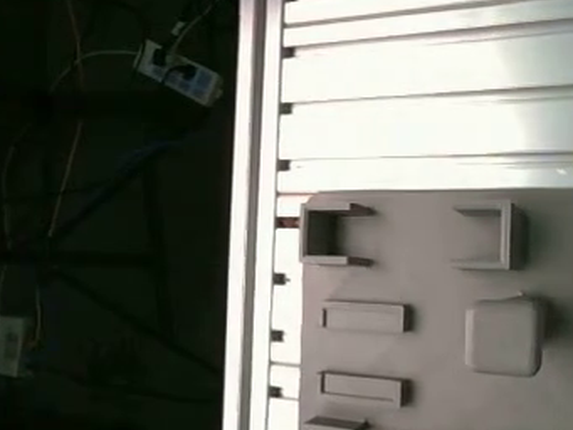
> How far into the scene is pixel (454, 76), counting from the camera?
34.7 centimeters.
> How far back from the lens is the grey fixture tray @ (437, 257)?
33.6 centimeters.
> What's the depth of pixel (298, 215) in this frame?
37.5 centimeters.
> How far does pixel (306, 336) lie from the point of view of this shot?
35.6 centimeters.
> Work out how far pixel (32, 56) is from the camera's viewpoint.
153.5 centimeters.
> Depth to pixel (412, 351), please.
33.5 centimeters.
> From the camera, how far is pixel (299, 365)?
35.7 centimeters.
